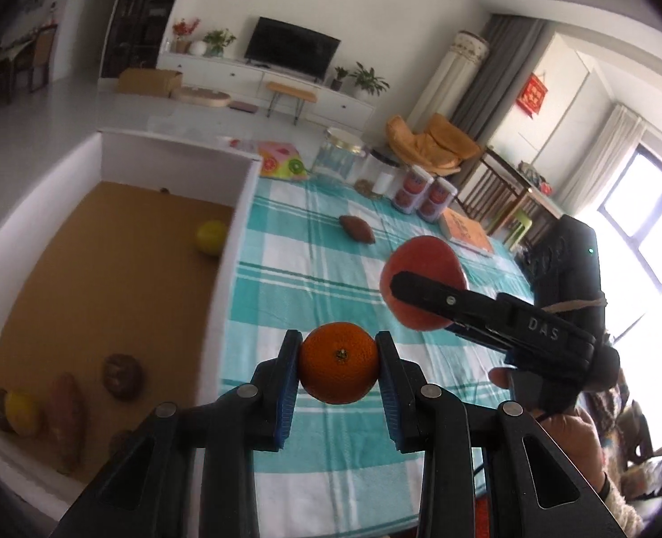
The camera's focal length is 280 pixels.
Looking through the camera, the fruit-print pack at pixel (281, 161) is about 557 millimetres away.
The distance from the lemon at pixel (211, 238) to the brown round fruit at pixel (124, 376) is 204 millimetres.
The lemon at pixel (211, 238) appears at a camera distance of 334 millimetres.
Between the white-filled jar at pixel (384, 181) and the white box at pixel (232, 249), the more distant from the lens is the white-filled jar.
